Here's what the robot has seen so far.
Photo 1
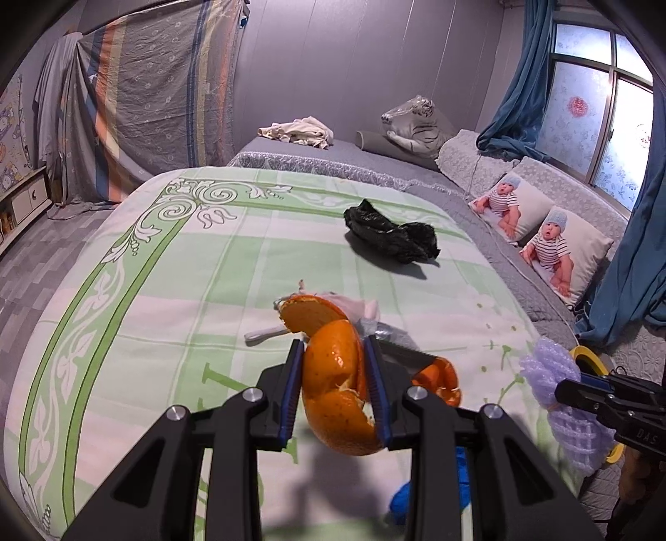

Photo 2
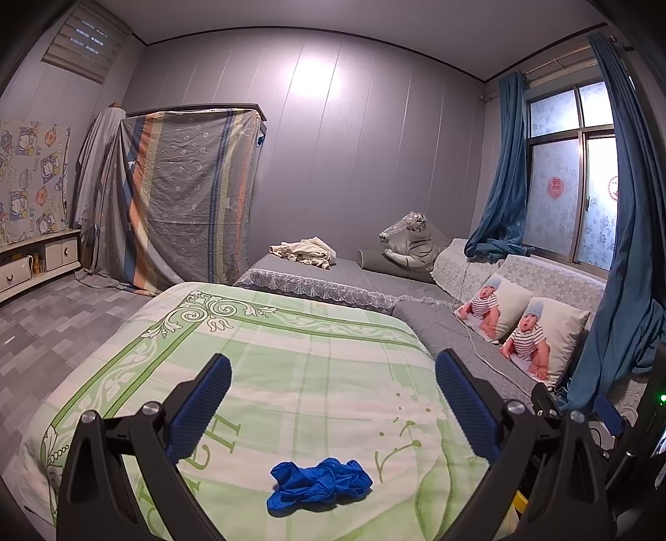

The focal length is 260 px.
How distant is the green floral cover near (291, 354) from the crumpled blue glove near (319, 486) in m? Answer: My estimate is 0.318 m.
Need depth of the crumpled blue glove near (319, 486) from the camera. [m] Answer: Its depth is about 0.208 m.
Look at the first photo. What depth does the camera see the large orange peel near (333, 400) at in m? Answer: About 0.094 m from the camera.
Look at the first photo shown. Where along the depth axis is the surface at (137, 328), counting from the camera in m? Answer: Roughly 0.192 m from the viewpoint.
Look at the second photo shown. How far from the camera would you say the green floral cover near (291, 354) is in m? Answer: 0.511 m or so.
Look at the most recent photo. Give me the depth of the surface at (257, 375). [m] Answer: Around 0.421 m.
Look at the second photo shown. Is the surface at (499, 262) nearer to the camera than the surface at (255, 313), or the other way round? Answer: The surface at (255, 313) is nearer.
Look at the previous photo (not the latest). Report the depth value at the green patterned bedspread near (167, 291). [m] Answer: I'd say 0.235 m.
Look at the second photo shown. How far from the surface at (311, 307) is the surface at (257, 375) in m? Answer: I get 0.349 m.
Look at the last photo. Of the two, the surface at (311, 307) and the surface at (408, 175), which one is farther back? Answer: That's the surface at (408, 175).
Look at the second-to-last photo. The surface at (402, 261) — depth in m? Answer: Maybe 0.357 m.
